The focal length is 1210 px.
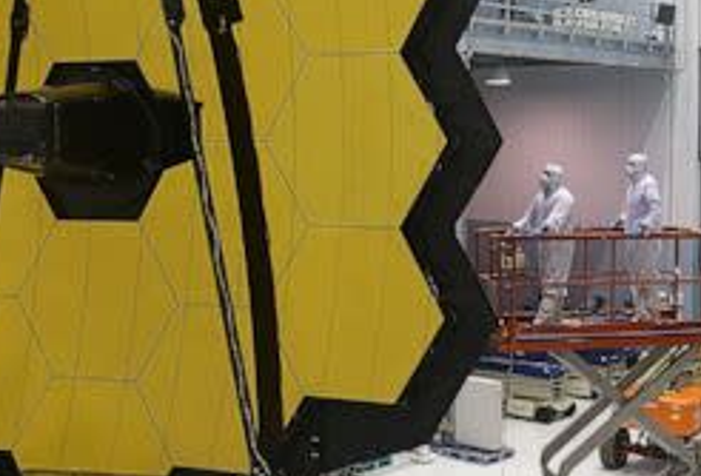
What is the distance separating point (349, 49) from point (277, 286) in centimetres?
99

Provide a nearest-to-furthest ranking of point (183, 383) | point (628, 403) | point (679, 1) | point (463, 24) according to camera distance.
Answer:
point (463, 24)
point (183, 383)
point (628, 403)
point (679, 1)

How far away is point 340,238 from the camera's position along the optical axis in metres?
4.66

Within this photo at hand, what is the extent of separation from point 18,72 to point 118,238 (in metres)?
0.84

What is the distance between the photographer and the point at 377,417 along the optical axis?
4.67 meters

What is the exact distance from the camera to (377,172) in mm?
4557

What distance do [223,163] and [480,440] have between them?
1396 cm

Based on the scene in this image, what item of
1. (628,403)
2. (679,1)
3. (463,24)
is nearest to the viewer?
(463,24)

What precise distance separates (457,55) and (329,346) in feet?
4.04

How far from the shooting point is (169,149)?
4965 millimetres

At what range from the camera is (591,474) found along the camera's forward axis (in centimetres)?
1713

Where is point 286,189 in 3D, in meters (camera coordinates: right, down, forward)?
(-0.25, -0.19, 4.75)

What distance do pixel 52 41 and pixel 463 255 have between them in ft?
6.71

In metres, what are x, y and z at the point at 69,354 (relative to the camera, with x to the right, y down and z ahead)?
(-1.24, 0.52, 5.36)

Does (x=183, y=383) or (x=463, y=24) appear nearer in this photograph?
(x=463, y=24)

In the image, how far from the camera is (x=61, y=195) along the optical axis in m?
5.23

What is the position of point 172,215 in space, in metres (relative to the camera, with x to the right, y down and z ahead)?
(-0.74, -0.10, 5.05)

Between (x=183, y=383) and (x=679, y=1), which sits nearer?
(x=183, y=383)

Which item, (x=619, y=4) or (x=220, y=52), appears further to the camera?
(x=619, y=4)

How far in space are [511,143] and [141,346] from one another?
22.0m

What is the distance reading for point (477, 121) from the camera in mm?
4423

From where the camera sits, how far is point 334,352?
4.72m

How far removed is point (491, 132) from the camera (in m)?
4.43
